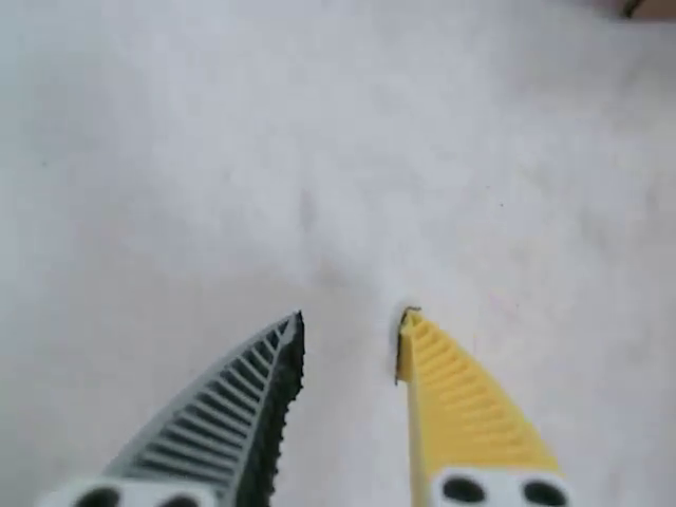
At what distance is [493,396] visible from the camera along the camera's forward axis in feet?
0.316

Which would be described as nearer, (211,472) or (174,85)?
(211,472)

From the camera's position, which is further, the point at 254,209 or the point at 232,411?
the point at 254,209

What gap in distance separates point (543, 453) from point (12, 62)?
19.5 cm

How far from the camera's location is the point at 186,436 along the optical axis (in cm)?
8.5

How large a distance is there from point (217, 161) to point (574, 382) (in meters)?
0.124

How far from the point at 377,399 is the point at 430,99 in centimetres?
9.0

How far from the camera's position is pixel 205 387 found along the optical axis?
3.88 inches

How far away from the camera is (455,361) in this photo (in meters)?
0.108

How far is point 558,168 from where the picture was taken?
0.137m

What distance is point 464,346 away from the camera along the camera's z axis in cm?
13.9

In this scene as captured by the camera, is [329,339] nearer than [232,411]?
No

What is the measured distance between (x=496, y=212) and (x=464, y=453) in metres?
0.076

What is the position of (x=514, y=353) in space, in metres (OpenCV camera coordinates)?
(0.049, 0.028, 0.136)

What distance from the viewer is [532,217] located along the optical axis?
13.7 centimetres

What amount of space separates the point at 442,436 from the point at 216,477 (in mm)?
40

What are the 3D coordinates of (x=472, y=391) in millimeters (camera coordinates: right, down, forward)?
(27, 28, 99)

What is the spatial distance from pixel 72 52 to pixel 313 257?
10.7cm

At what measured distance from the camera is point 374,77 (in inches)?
5.70

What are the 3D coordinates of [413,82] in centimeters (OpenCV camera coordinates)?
(2.2, -5.2, 14.3)

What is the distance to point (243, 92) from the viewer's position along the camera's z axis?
151 mm
